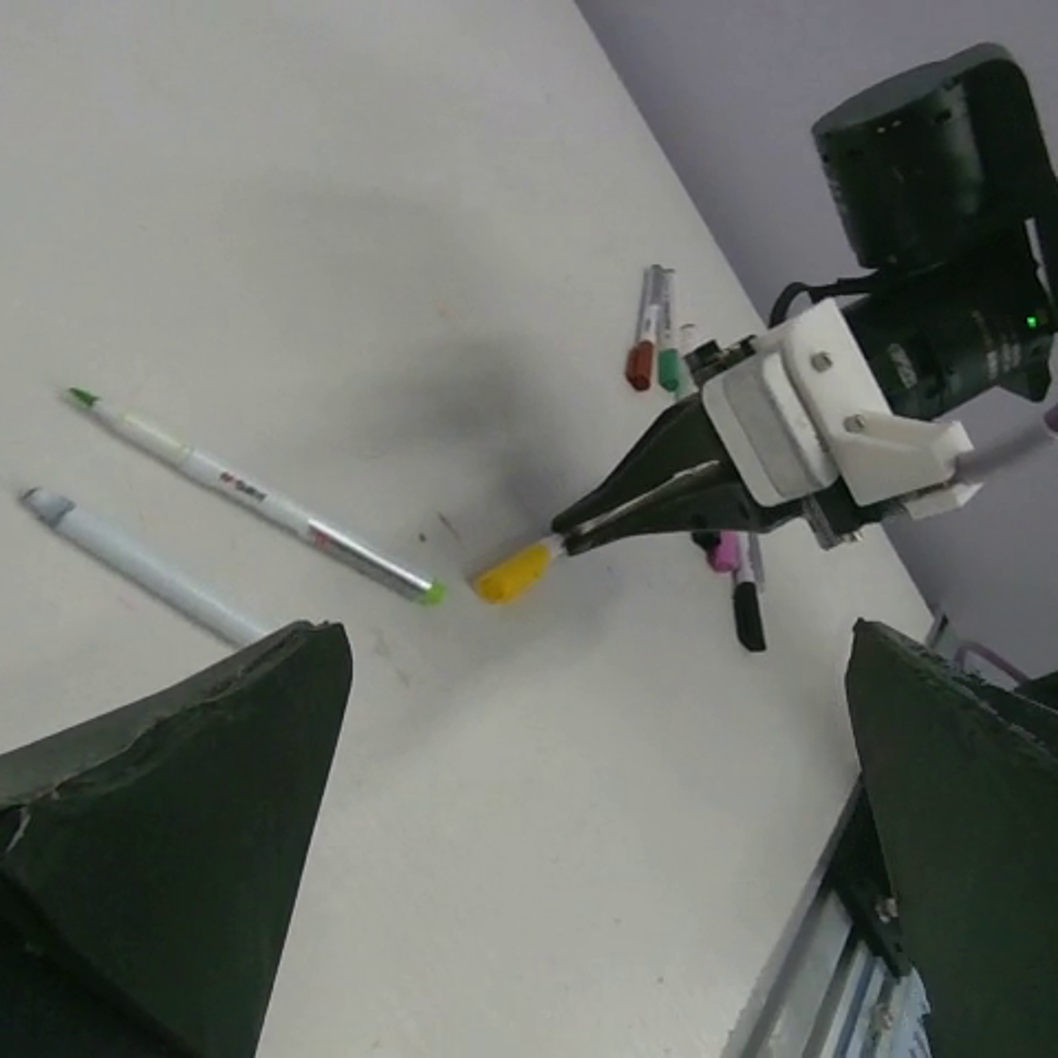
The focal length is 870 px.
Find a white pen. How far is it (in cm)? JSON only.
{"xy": [197, 463], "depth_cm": 27.0}
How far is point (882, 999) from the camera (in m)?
0.432
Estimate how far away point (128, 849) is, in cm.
8.2
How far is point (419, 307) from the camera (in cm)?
39.7
